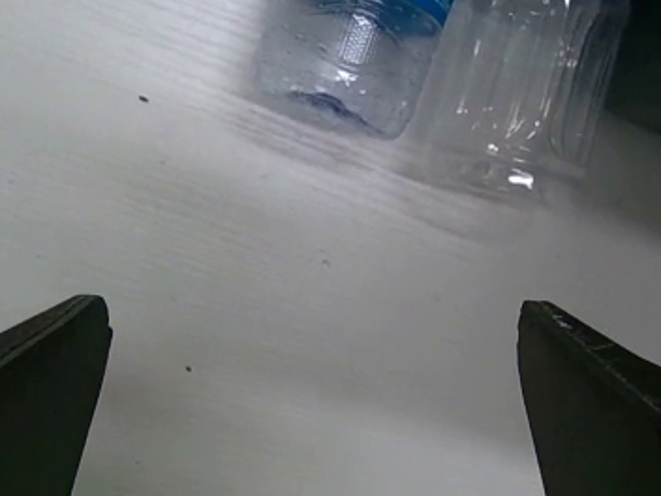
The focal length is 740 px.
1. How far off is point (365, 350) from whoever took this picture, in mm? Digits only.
329
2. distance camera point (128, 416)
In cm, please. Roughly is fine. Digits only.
31
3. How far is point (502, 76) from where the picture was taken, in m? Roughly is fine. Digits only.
0.27
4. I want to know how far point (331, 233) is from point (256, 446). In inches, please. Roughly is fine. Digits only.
4
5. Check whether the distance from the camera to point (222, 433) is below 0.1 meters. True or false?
false
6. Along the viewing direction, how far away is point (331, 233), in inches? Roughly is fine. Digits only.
12
